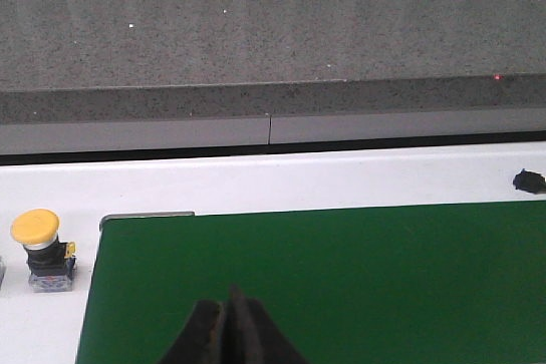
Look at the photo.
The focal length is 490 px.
Should the yellow button be moved right or left so that it lands in the horizontal middle of the photo? -> Right
Moving 12 cm along the pointing direction, do the gripper's fingertips undershoot the yellow button? True or false? -> True
